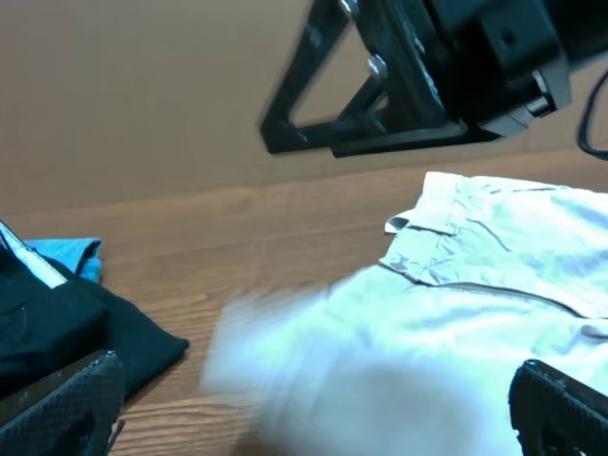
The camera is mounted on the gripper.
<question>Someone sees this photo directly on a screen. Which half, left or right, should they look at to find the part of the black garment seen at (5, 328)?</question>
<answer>left</answer>
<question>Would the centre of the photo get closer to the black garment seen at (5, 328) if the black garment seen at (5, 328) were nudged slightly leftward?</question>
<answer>no</answer>
